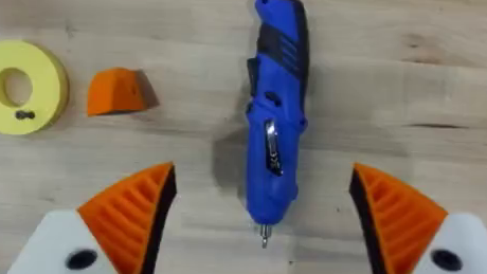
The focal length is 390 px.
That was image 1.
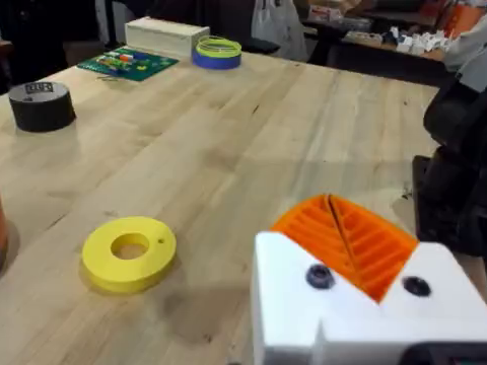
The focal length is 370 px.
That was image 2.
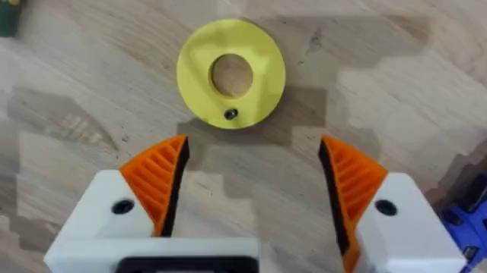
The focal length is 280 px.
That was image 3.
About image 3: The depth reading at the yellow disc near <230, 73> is 24.3cm.
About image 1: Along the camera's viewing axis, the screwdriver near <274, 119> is 34.0cm out.
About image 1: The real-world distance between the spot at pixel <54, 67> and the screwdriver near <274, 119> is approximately 21.2cm.
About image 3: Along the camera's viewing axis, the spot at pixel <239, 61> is 24.0cm out.
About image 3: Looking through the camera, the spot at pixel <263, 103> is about 23.5cm away.
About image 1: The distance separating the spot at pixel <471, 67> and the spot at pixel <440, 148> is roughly 8.3cm.
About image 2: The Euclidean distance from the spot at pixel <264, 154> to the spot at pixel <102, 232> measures 27.1cm.
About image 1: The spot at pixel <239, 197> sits 38.9cm from the camera.
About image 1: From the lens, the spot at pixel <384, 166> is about 38.2cm away.
